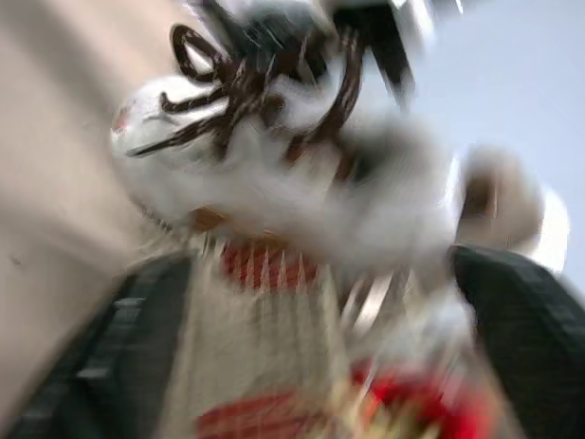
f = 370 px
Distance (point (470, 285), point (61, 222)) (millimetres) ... 242
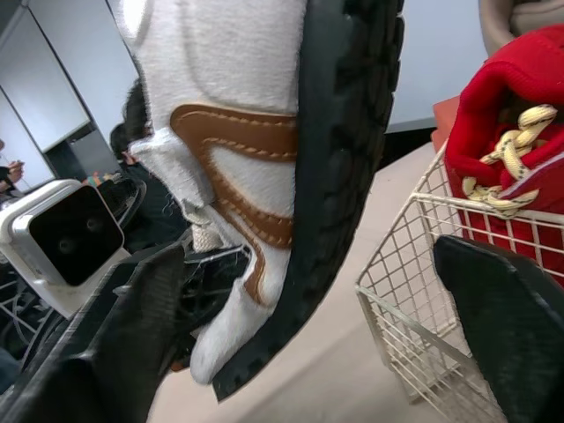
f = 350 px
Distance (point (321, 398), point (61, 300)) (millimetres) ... 204
